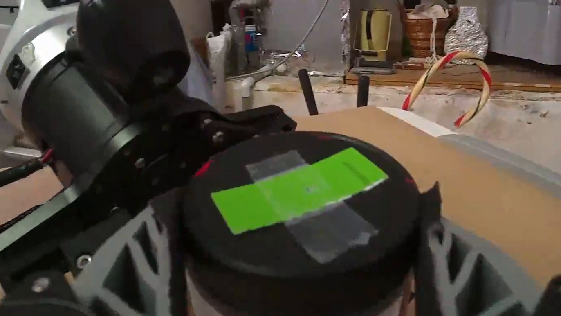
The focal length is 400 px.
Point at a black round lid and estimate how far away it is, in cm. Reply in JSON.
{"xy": [277, 249], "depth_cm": 9.4}
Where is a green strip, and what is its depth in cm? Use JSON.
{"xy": [303, 190], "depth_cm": 11.2}
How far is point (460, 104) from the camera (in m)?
1.184
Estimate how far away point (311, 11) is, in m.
1.435
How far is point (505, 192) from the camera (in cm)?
25.9
